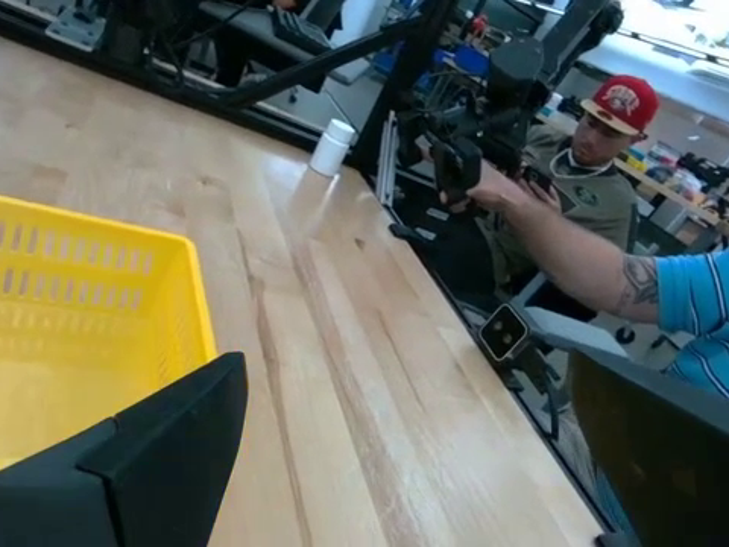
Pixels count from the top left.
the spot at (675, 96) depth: 4138 millimetres
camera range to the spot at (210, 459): 85 millimetres
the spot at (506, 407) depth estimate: 413 millimetres
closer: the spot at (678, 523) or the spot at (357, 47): The spot at (678, 523)
